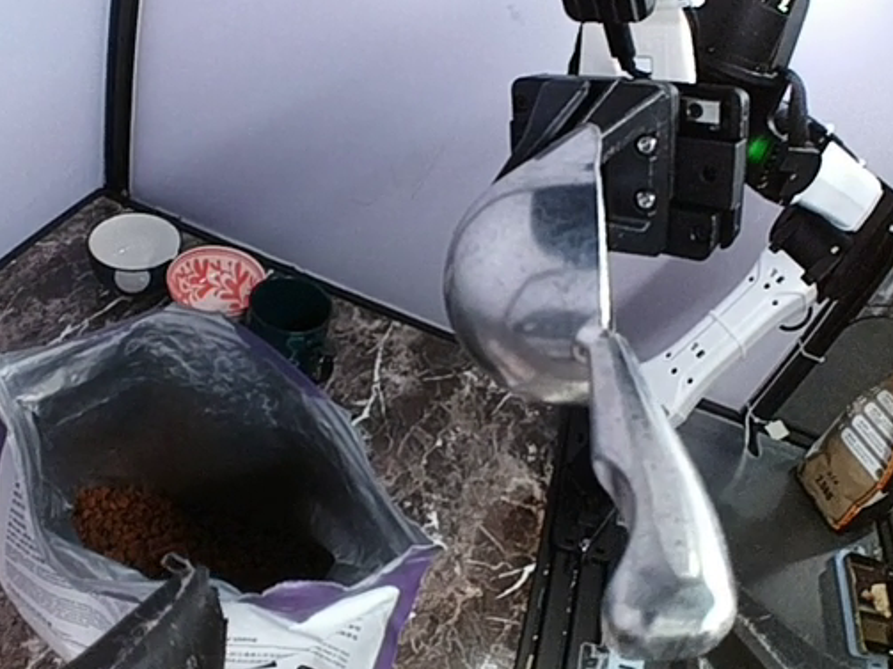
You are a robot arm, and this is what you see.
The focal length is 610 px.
Q: left or right to line up w/ the pet food at pixel [142, 526]? Reply in plain English.
A: Left!
Q: How far forward along the approach axis does the pet food at pixel [142, 526] sit relative to the gripper's fingertips in inches? Round it. Reply in plain English.
A: 8 inches forward.
